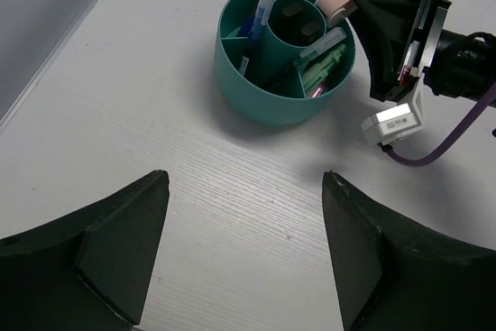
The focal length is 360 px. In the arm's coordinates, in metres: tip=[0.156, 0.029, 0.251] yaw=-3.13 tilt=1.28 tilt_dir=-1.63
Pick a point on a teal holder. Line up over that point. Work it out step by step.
Teal holder: pixel (284, 107)
Spot straight below the gripper: (197, 240)
Error right in the picture ≈ 0.074 m
Error up in the picture ≈ 0.127 m
Picture right, in the arm's axes = (cos(yaw), sin(yaw)) = (cos(-3.13), sin(-3.13)) = (-1.000, -0.012)
Picture up, in the arm's axes = (-sin(yaw), cos(yaw)) = (0.012, -1.000)
Move = error right * picture right + error up * picture up = 0.074 * (-1.000, -0.012) + 0.127 * (0.012, -1.000) = (-0.072, -0.128) m
Target = tip + move = (0.156, 0.029) + (-0.072, -0.128) = (0.084, -0.099) m
Length of the move = sqrt((-0.072)^2 + (-0.128)^2) = 0.147 m
Lined up before the move (within 0.02 m)? 0.147 >= 0.02, so no
